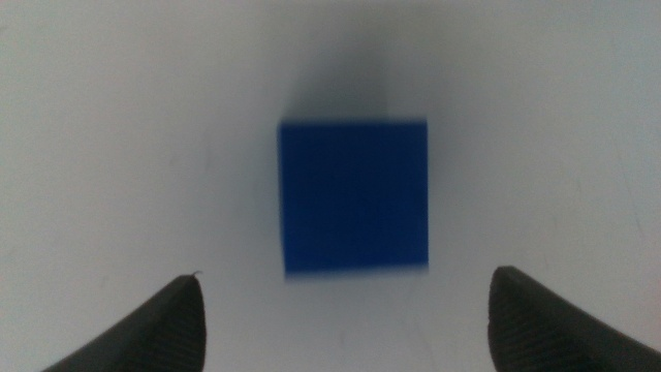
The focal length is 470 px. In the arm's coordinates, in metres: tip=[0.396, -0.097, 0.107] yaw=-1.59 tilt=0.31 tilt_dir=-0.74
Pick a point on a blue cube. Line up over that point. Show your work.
Blue cube: pixel (354, 196)
Where the gripper would land: (316, 261)
Offset right in the image: about 0.015 m
Offset up in the image: about 0.021 m
Image right, in the arm's axes = (cos(yaw), sin(yaw)) = (cos(-1.59), sin(-1.59)) = (-0.019, -1.000)
Image up, in the arm's axes = (-sin(yaw), cos(yaw)) = (1.000, -0.019)
Move = offset right * image right + offset up * image up = 0.015 * (-0.019, -1.000) + 0.021 * (1.000, -0.019) = (0.021, -0.015) m
Goal = tip + move = (0.396, -0.097) + (0.021, -0.015) = (0.417, -0.112) m
Length of the move = sqrt(0.021^2 + (-0.015)^2) = 0.026 m
Lined up before moving (within 0.02 m)? 0.026 >= 0.02, so no
